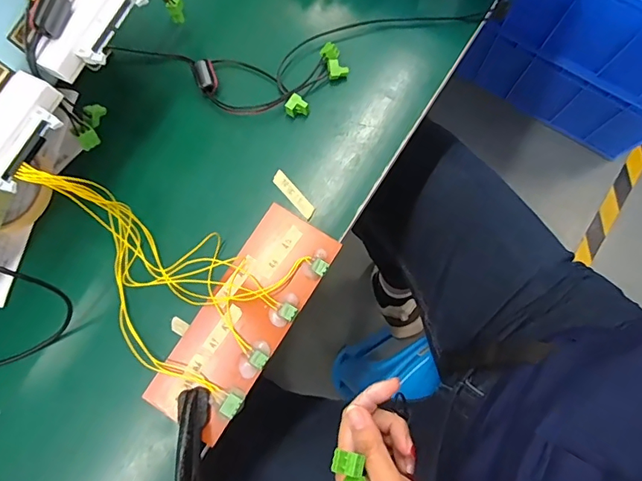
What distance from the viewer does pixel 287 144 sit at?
1.435 feet

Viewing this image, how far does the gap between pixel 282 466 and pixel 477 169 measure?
43.6 centimetres

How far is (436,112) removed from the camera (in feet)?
3.981

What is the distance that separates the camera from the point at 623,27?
84.8cm

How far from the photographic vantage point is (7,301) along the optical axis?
0.412 metres

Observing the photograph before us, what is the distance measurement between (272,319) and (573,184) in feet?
3.538

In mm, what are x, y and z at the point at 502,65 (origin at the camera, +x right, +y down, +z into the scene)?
(429, -413, 1100)

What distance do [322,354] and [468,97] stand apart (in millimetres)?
762

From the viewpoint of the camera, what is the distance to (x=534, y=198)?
3.952ft

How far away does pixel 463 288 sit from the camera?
0.550 metres

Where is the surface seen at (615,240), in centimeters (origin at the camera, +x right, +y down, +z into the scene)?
(68.2, 0.1, 107.6)

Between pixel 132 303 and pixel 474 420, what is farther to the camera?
pixel 474 420

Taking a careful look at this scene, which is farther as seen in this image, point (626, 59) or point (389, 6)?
point (626, 59)

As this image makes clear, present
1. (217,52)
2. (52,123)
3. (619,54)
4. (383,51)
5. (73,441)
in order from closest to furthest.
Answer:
(52,123), (73,441), (383,51), (217,52), (619,54)

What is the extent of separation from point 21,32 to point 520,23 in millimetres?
942

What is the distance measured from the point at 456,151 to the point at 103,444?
0.487 metres

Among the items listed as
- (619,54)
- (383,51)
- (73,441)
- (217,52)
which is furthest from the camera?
(619,54)

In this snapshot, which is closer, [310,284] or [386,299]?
[310,284]

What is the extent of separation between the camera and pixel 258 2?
0.499 m

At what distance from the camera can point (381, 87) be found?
445 millimetres

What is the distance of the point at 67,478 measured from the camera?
0.384 metres

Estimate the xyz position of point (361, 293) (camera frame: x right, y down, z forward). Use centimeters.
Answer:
(9.9, 13.0, 113.7)

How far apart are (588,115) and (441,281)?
82.0cm
